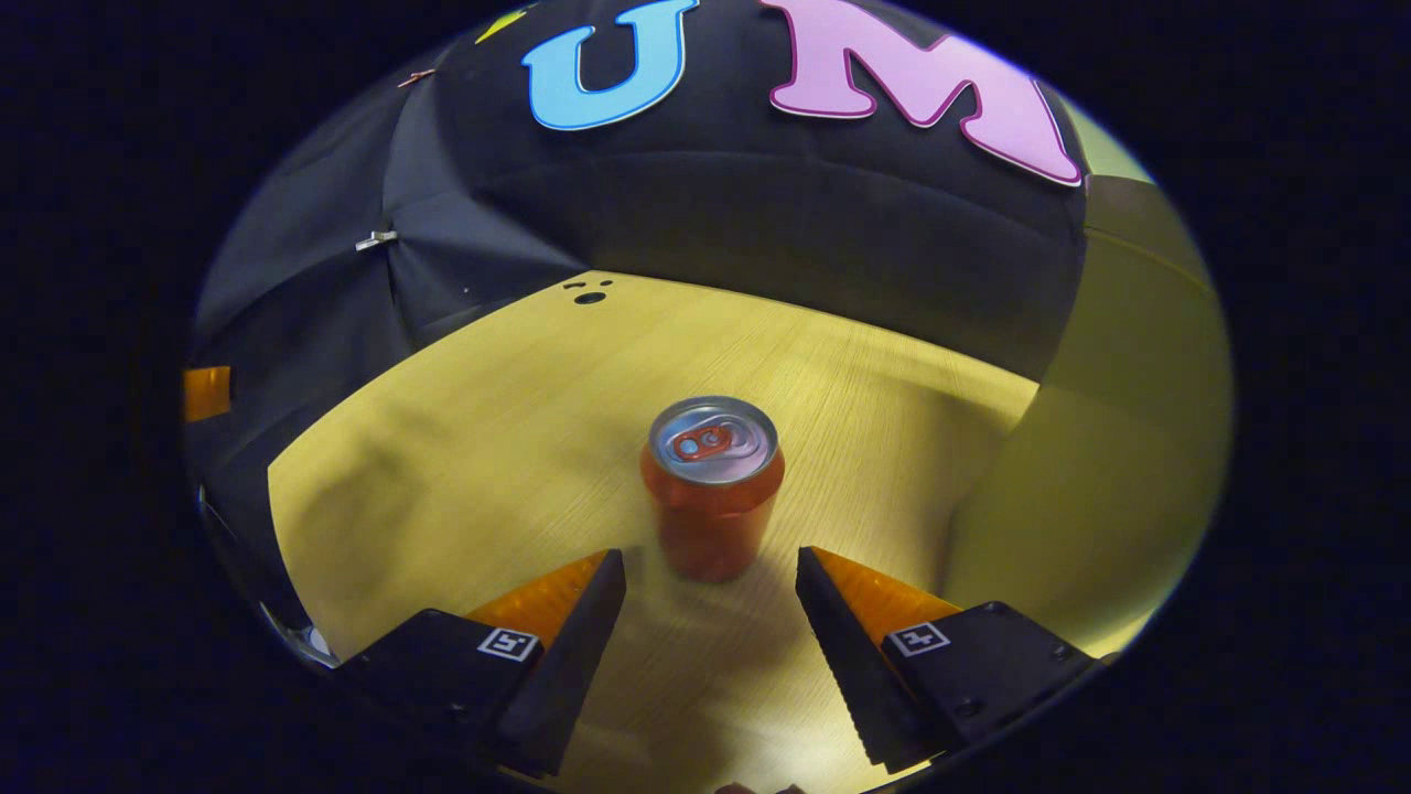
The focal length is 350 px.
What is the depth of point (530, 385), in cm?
35.6
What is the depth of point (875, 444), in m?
0.29
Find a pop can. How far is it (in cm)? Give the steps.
Pixel: (712, 459)
Edges: (653, 503), (784, 469)
Span in the image = sqrt((784 - 653)^2 + (503 - 469)^2) = 135 px
Actual span: about 5.6 cm
Depth = focal length * actual span / span in the image = 350 * 5.6 / 135 = 14.5 cm
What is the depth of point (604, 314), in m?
0.49
